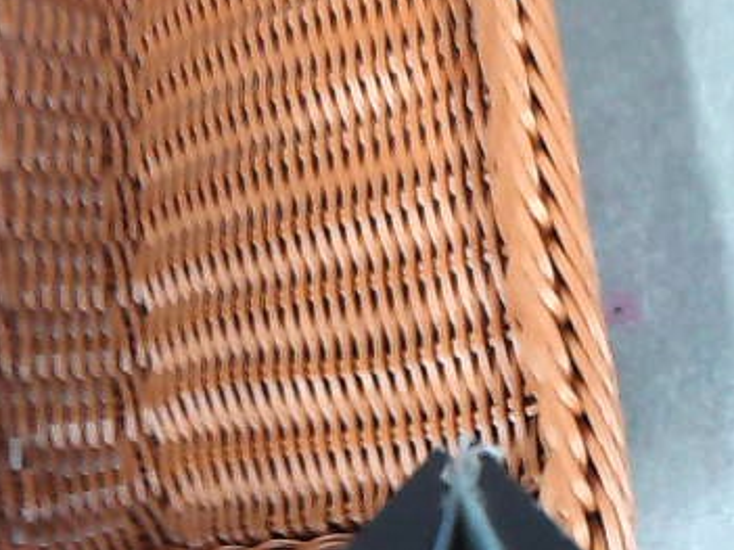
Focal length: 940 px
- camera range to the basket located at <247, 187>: 0.305 m
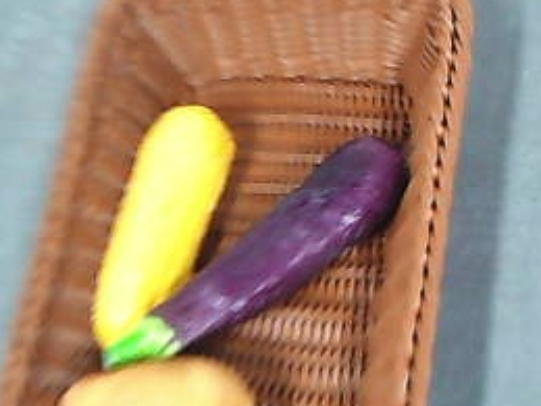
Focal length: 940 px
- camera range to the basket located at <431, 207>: 0.417 m
